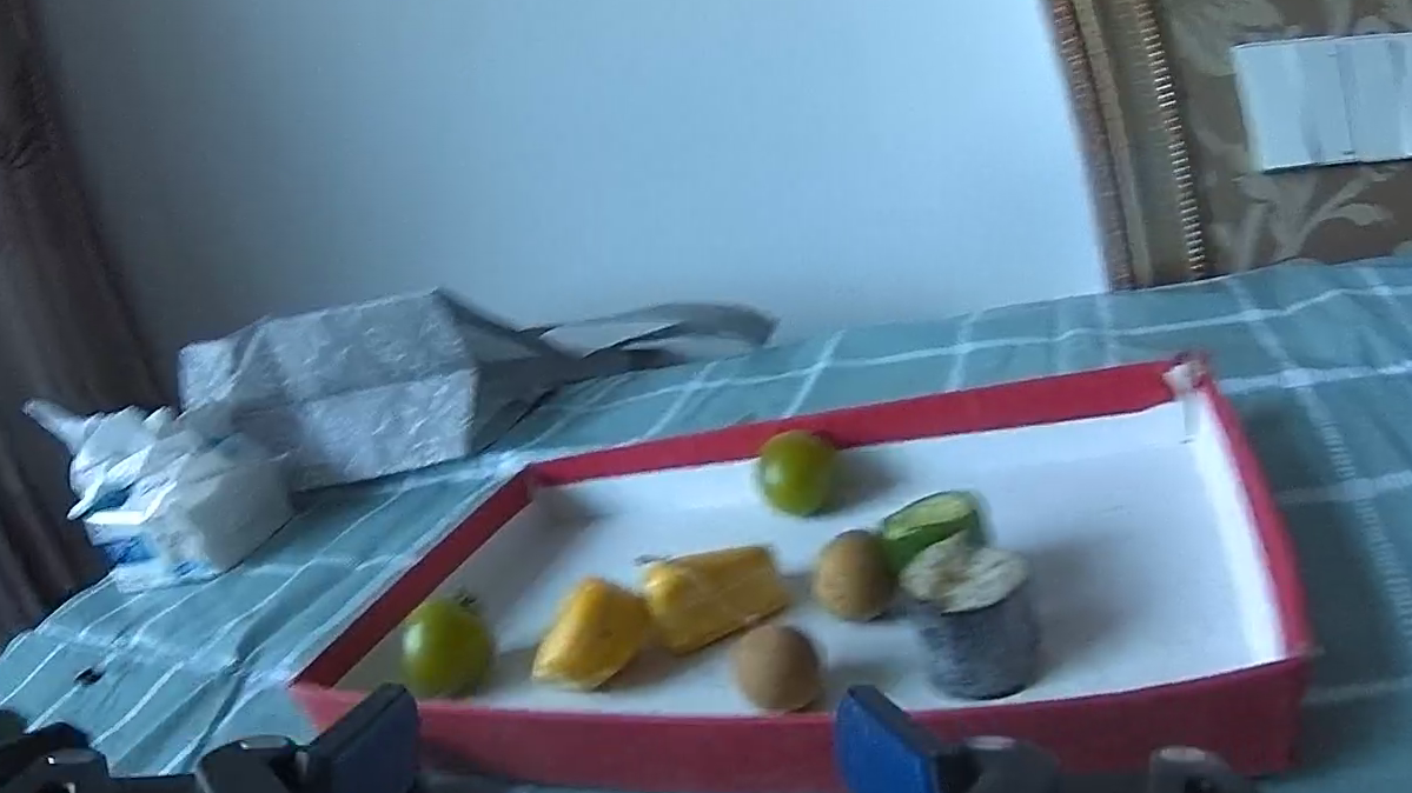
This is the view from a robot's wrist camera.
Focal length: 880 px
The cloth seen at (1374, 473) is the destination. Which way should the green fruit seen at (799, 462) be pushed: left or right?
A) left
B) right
B) right
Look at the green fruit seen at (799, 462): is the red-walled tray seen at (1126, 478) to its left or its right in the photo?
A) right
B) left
A) right
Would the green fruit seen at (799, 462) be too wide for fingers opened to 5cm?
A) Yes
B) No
B) No
